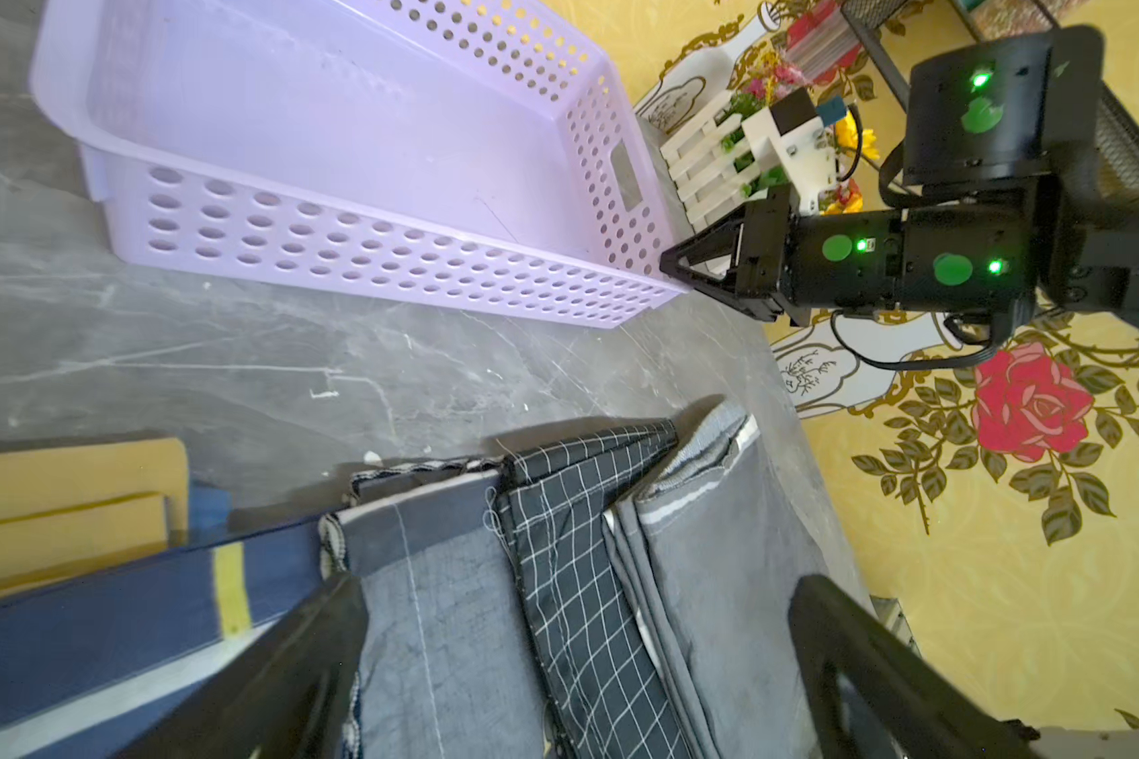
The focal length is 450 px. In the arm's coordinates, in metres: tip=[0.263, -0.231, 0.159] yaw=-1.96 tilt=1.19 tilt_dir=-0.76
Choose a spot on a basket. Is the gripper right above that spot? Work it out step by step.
Basket: pixel (341, 122)
Where the gripper would land: (328, 630)
Error right in the image ≈ -0.069 m (measured in the arm's xy plane; from this camera angle, the point appears right of the landing spot)
Error up in the image ≈ 0.266 m
Image right, in the arm's axes = (cos(yaw), sin(yaw)) = (cos(-1.96), sin(-1.96)) = (-0.379, -0.925)
Image up, in the arm's axes = (-sin(yaw), cos(yaw)) = (0.925, -0.379)
Move = error right * image right + error up * image up = -0.069 * (-0.379, -0.925) + 0.266 * (0.925, -0.379) = (0.272, -0.037) m
New position = tip + move = (0.263, -0.231) + (0.272, -0.037) = (0.535, -0.268) m
Distance to move = sqrt(0.272^2 + (-0.037)^2) = 0.275 m
Lined up (within 0.02 m)? 0.275 >= 0.02, so no
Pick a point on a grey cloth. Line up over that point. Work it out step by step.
Grey cloth: pixel (712, 550)
Where the gripper would land: (328, 630)
Error right in the image ≈ 0.268 m
Error up in the image ≈ 0.057 m
Image right, in the arm's axes = (cos(yaw), sin(yaw)) = (cos(-1.96), sin(-1.96)) = (-0.379, -0.925)
Image up, in the arm's axes = (-sin(yaw), cos(yaw)) = (0.925, -0.379)
Move = error right * image right + error up * image up = 0.268 * (-0.379, -0.925) + 0.057 * (0.925, -0.379) = (-0.049, -0.270) m
New position = tip + move = (0.263, -0.231) + (-0.049, -0.270) = (0.214, -0.501) m
Distance to move = sqrt((-0.049)^2 + (-0.270)^2) = 0.274 m
Lined up to begin with (within 0.02 m)? 0.274 >= 0.02, so no
